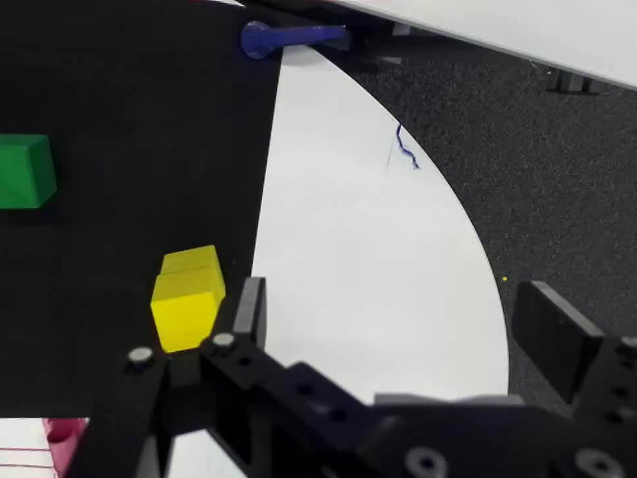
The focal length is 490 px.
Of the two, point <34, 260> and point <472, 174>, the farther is point <472, 174>.
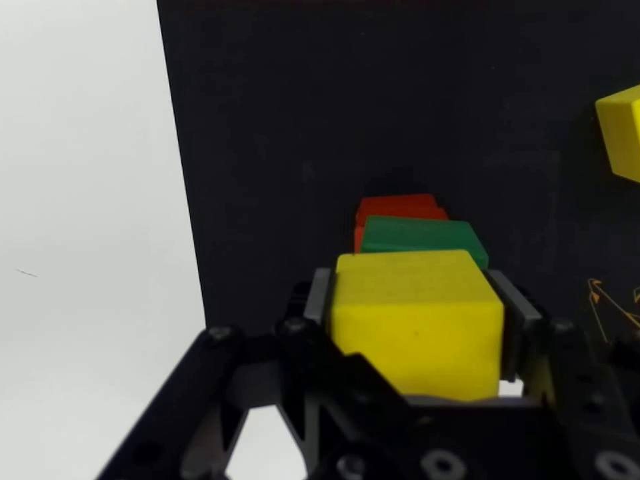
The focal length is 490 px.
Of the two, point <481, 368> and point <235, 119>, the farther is point <235, 119>.
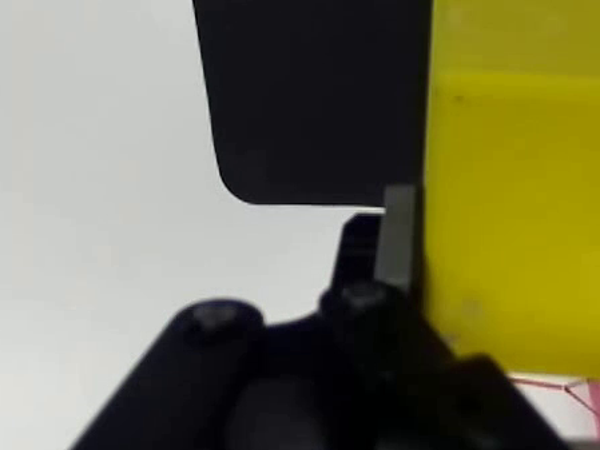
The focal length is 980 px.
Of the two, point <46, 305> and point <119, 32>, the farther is point <46, 305>.
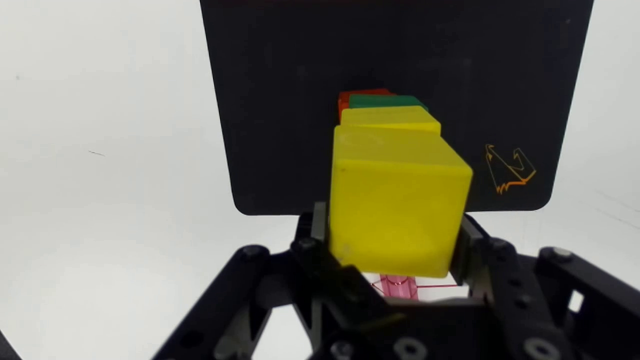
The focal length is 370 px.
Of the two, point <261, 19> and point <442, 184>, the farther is point <261, 19>.
